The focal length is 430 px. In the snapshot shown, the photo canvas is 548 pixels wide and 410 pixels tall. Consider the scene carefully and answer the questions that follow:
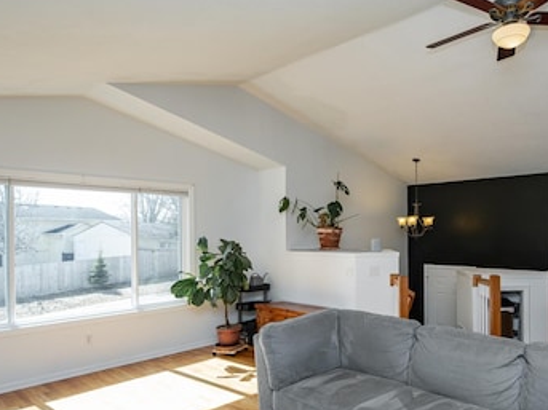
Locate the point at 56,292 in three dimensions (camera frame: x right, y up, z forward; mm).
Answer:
(-2144, -923, 4890)

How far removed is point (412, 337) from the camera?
2615 millimetres

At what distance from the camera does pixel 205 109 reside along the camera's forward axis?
5092 mm

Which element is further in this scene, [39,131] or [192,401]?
[39,131]

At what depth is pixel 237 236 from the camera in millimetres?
5904

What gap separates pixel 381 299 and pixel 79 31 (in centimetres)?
389

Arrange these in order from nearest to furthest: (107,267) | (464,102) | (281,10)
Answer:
(281,10), (464,102), (107,267)

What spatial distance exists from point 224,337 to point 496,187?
4496mm

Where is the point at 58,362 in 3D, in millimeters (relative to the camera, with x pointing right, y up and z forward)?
(-2057, -1582, 4667)

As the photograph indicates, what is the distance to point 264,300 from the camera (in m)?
5.81

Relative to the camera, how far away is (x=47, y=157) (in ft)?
15.5

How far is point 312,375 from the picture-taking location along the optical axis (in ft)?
9.37

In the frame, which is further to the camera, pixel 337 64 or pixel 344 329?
pixel 337 64

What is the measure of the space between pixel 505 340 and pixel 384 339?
79 cm

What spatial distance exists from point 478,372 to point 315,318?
3.97ft

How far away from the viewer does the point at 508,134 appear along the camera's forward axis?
15.5 ft

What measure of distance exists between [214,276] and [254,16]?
3.12 metres

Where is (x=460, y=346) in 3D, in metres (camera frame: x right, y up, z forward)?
(1.10, -0.84, 2.31)

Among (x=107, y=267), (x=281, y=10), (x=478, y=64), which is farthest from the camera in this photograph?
(x=107, y=267)

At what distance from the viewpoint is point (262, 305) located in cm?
540

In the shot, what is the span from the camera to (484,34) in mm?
3248

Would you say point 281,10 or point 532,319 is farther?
point 532,319

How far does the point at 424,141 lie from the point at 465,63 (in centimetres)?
185
